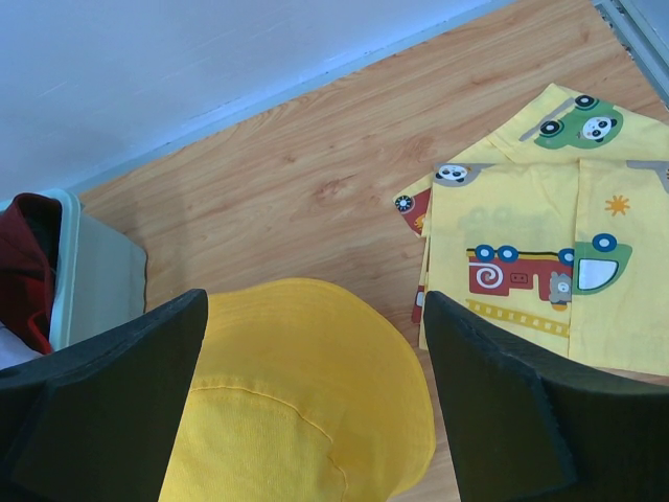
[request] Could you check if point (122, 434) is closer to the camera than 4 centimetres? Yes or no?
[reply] no
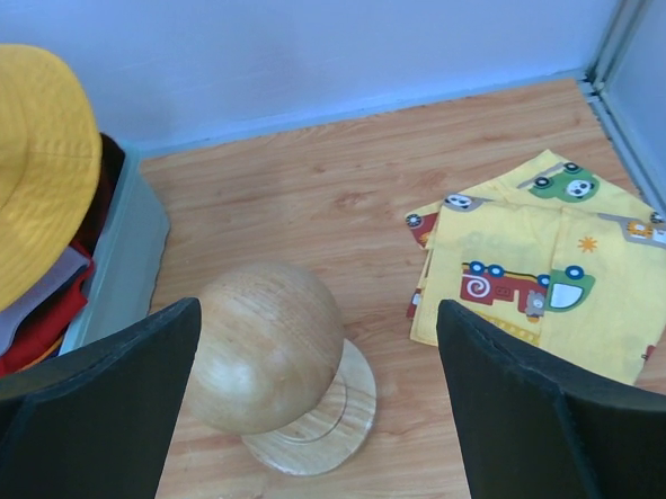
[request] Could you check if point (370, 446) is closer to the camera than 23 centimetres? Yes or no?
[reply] no
